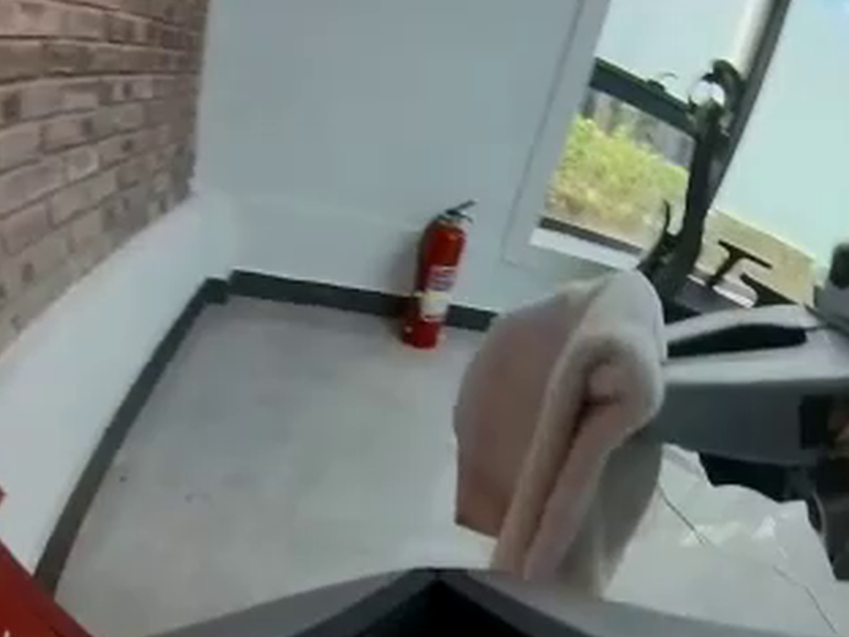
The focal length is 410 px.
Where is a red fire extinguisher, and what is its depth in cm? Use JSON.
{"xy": [444, 238], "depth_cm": 117.9}
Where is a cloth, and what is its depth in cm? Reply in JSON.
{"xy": [553, 472], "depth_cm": 13.0}
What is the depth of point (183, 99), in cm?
89.6
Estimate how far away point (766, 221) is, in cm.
178.1
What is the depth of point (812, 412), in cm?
10.6
